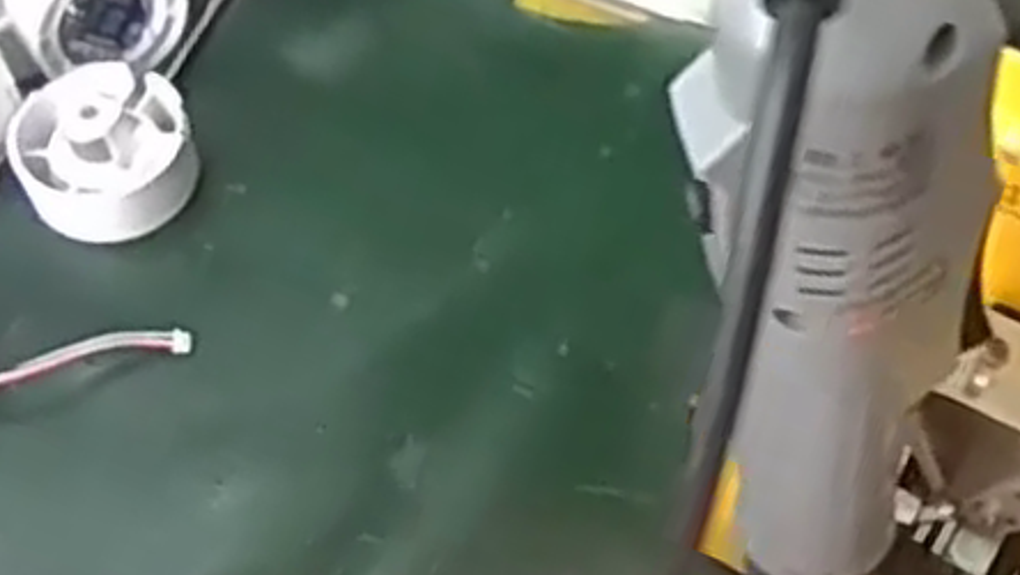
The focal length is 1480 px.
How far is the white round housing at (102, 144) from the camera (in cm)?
48.3
